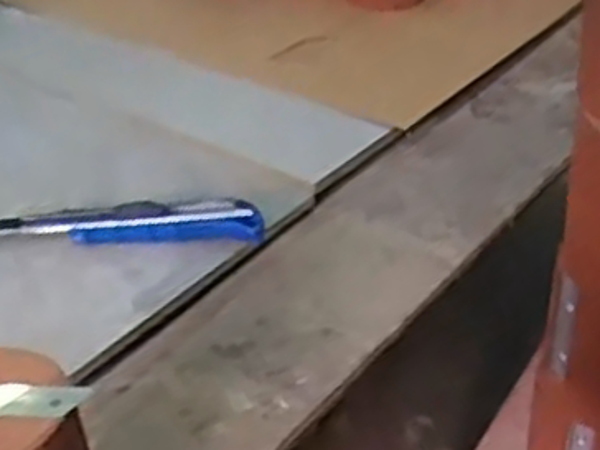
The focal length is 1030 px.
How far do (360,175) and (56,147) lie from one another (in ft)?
0.71

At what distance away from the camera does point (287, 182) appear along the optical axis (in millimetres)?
732

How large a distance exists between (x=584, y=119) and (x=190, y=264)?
10.51 inches

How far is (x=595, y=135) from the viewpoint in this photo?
1.674 feet

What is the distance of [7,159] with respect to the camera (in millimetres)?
781

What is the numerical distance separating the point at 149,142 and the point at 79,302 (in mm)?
184

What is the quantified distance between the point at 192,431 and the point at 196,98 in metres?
0.34

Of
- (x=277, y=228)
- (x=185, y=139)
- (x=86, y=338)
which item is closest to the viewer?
(x=86, y=338)

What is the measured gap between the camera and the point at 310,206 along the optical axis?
734mm

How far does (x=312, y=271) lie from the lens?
26.98 inches

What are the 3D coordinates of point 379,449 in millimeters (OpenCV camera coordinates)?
(79, 224, 1021)

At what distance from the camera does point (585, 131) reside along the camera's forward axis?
0.52 m

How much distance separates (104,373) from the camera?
61.8 centimetres

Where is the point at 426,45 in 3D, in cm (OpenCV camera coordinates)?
(13.5, -19.1, 110.0)

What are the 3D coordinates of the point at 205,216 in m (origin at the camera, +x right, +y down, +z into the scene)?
(-0.058, -0.005, 0.678)

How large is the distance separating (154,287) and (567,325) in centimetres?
25.1

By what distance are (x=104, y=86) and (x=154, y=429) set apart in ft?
1.19

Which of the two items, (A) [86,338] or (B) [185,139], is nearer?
(A) [86,338]

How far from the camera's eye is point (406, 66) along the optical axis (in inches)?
43.80

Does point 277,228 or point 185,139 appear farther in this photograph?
point 185,139

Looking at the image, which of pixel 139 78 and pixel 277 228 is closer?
pixel 277 228

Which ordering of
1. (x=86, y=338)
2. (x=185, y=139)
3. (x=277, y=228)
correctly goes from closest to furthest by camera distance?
1. (x=86, y=338)
2. (x=277, y=228)
3. (x=185, y=139)

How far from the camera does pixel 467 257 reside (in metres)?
0.68
